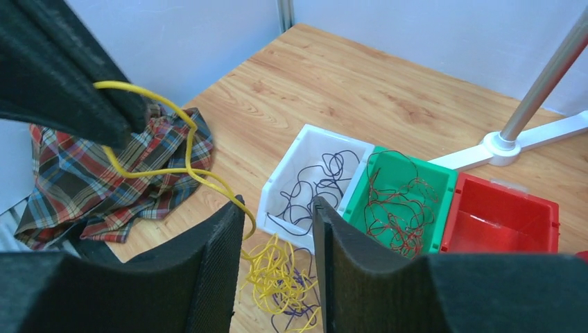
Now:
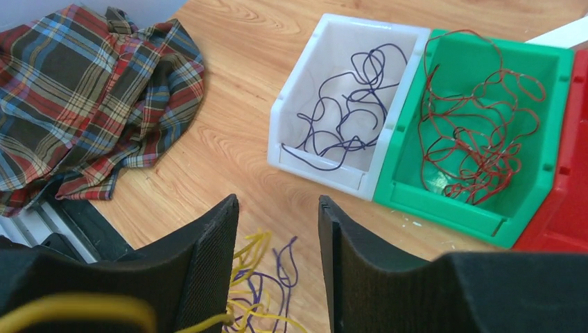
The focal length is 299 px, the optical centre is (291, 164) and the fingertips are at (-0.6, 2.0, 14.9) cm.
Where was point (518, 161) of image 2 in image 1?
[422, 240]
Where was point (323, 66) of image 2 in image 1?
[302, 158]
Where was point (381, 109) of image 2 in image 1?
[340, 194]
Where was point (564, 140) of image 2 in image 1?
[446, 230]
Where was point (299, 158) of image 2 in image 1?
[279, 224]
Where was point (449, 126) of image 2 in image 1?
[384, 211]
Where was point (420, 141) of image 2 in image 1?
[365, 220]
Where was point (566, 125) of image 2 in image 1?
[448, 220]
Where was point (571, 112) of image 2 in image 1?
[452, 212]
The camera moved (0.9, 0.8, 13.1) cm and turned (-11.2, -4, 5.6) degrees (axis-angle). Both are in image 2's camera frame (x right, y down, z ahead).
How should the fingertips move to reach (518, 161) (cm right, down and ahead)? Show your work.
In image 1: (422, 240)
Lens distortion: small
Without the rotation = (422, 240) rotated by (11.2, 4, -5.6) degrees = (448, 167)
Shift in x = 448 - 518 = -70 px
Pixels from centre = 448 - 291 = 157 px
Depth = (focal length * move right - pixels from centre * move ahead) / shift = (299 * 0.9 - 157 * 13.1) / (-70) = (269.1 - 2056.7) / (-70) = -1787.6 / (-70) = 25.5 cm
Right of the camera: about 19.6 cm
Down from the camera: about -0.3 cm
Offset = (right, down, depth) - fingertips = (19.6, -0.3, 25.5) - (-0.6, 2.0, 14.9) = (20.2, -2.3, 10.6) cm
If I closed now, would that point be between the fingertips? no
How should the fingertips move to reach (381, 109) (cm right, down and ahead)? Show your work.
In image 1: (340, 194)
Lens distortion: small
Without the rotation = (340, 194) rotated by (11.2, 4, -5.6) degrees = (362, 129)
Shift in y = 129 - 109 = 20 px
Pixels from centre = 129 - 164 = -35 px
Depth = (focal length * move down - pixels from centre * move ahead) / shift = (299 * 0.8 - (-35) * 13.1) / 20 = (239.2 - (-458.5)) / 20 = 697.7 / 20 = 34.9 cm
Right of the camera = (x - centre x) * depth / focal length = (381 - 291) * 34.9 / 299 = 10.5 cm
Down from the camera = (y - centre y) * depth / focal length = (109 - 164) * 34.9 / 299 = -6.4 cm
Offset = (right, down, depth) - fingertips = (10.5, -6.4, 34.9) - (-0.6, 2.0, 14.9) = (11.1, -8.4, 20.0) cm
If I closed now, would that point be between the fingertips? no
